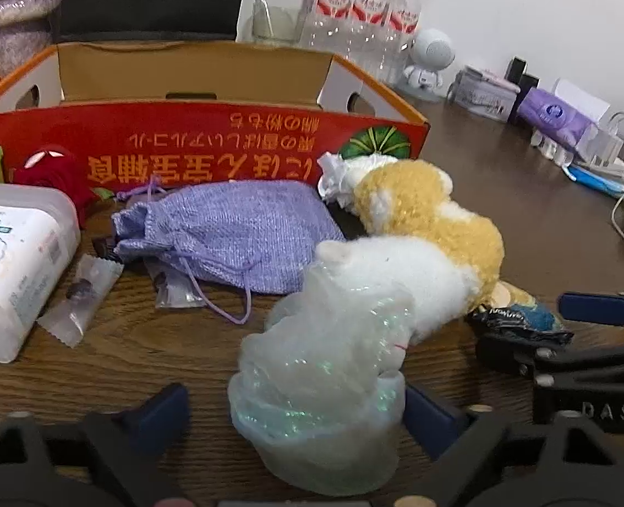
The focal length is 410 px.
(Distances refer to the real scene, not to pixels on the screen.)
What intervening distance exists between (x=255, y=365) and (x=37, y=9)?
0.589 metres

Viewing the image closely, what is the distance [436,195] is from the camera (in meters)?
0.222

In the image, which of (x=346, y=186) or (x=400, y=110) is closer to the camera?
(x=346, y=186)

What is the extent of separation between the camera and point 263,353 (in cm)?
12.7

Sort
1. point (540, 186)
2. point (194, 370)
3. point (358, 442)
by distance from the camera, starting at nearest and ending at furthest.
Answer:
point (358, 442), point (194, 370), point (540, 186)

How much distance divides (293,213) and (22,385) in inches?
6.68

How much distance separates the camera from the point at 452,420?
0.100m

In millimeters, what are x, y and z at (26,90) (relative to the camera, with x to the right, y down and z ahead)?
(-245, -150, 275)

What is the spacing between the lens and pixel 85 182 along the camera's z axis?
0.220 metres

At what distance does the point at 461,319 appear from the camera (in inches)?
9.11

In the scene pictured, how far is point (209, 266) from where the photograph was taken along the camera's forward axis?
195 mm

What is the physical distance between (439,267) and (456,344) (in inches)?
2.17

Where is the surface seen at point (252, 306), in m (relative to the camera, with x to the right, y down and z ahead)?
(-0.030, 0.026, 0.205)

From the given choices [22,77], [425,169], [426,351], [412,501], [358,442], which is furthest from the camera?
[22,77]

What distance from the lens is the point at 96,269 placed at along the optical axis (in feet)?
0.615

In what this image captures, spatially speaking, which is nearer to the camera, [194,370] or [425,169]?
[194,370]

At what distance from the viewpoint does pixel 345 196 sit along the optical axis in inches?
10.11

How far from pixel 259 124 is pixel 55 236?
14.1 cm

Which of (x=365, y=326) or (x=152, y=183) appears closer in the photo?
(x=365, y=326)

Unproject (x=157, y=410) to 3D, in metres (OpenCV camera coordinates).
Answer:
(-0.046, 0.046, 0.108)

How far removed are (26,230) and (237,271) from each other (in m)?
0.106

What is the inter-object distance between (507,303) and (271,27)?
22.14 inches

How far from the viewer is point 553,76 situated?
75.9cm
